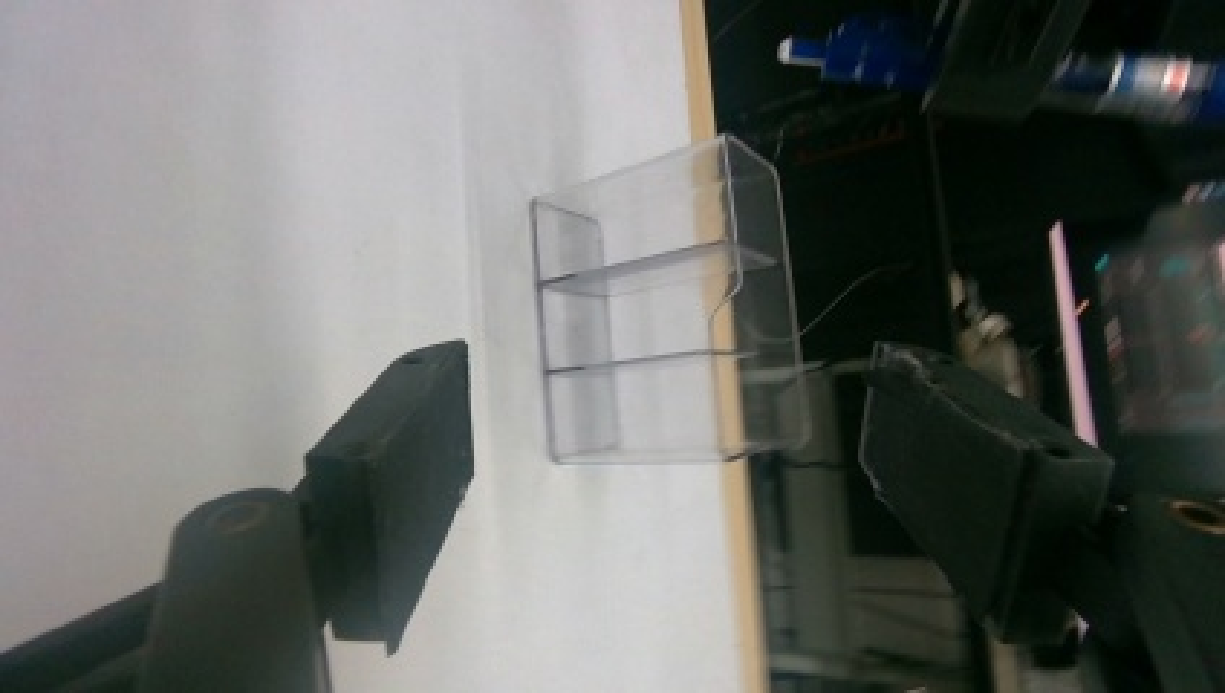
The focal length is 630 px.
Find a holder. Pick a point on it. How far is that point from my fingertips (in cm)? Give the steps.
Where the fingertips would meet: pixel (660, 382), depth ≈ 11.2 cm
Holder: pixel (657, 316), depth ≈ 25.6 cm
Ahead = object depth − fingertip depth = 25.6 − 11.2 = 14.4 cm
Right of the fingertips ≈ 1.0 cm
Down from the fingertips ≈ -1.8 cm
Straight-line distance = √(ahead² + right² + down²) = √(14.4² + 1.0² + (-1.8)²) = 14.5 cm
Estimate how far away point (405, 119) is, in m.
0.243
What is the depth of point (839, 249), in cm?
175.9
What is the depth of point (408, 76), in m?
0.247
